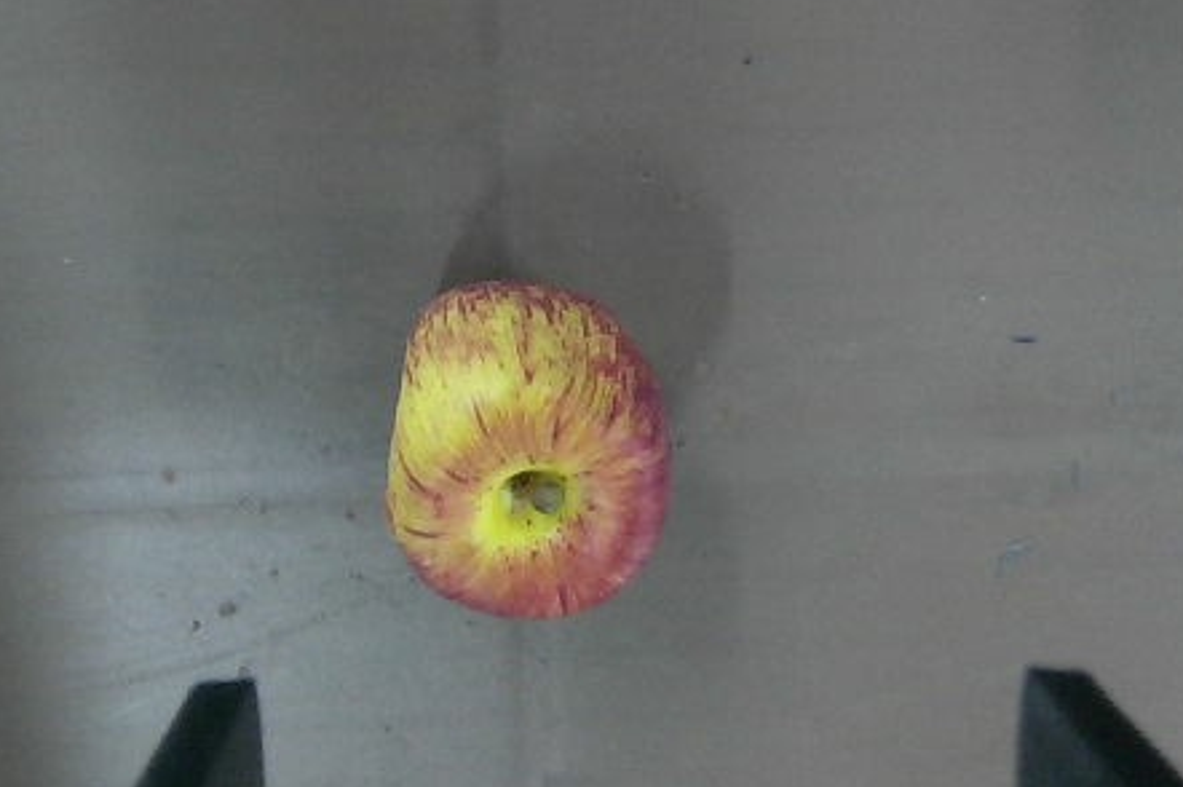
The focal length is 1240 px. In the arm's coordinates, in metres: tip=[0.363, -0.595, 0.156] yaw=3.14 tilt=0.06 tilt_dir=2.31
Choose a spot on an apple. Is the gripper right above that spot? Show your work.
Apple: at (531, 456)
Going straight down, the gripper lands at: (584, 472)
Gap right in the picture: about -0.011 m
Gap up in the picture: about 0.004 m
Picture right, in the arm's axes = (cos(yaw), sin(yaw)) = (cos(3.14), sin(3.14)) = (-1.000, 0.002)
Picture up, in the arm's axes = (-sin(yaw), cos(yaw)) = (-0.002, -1.000)
Move = gap right * picture right + gap up * picture up = -0.011 * (-1.000, 0.002) + 0.004 * (-0.002, -1.000) = (0.011, -0.004) m
Goal = tip + move = (0.363, -0.595) + (0.011, -0.004) = (0.374, -0.599) m
Length of the move = sqrt(0.011^2 + (-0.004)^2) = 0.012 m
Lined up (within 0.02 m)? 0.012 < 0.02, so yes
